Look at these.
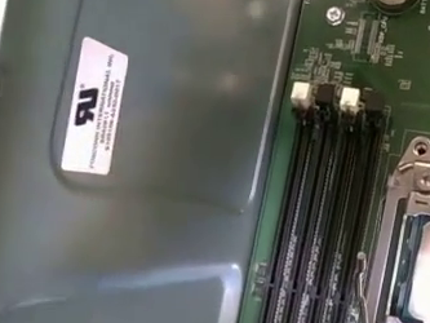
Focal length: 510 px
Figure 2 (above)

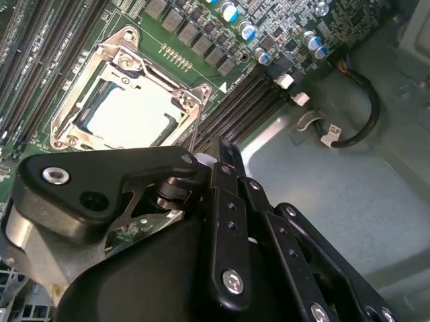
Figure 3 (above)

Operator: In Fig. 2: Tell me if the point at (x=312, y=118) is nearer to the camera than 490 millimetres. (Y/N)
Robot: Y
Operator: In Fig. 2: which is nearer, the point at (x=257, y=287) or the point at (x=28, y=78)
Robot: point at (x=28, y=78)
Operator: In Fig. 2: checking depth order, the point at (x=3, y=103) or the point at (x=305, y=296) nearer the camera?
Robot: point at (x=3, y=103)
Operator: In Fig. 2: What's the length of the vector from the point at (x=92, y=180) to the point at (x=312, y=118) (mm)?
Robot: 108
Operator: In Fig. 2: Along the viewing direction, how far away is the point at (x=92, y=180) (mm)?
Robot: 128
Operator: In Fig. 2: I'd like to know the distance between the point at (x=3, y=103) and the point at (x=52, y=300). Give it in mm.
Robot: 48
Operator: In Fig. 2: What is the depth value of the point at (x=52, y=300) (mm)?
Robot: 123
